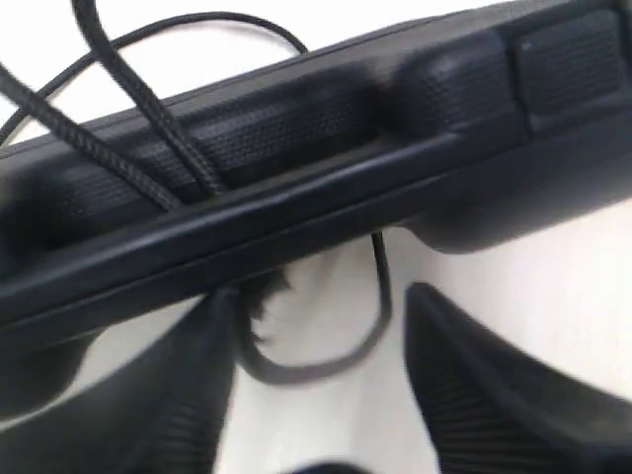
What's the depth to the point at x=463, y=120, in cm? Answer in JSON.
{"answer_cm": 10.1}

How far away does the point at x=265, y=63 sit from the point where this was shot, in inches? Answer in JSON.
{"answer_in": 13.8}

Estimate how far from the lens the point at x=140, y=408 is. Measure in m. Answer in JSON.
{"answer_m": 0.067}

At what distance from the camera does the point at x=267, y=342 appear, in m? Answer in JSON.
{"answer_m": 0.301}

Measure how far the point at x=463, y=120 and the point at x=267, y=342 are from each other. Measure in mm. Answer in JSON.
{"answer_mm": 231}

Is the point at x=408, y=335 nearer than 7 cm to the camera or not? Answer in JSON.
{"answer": false}

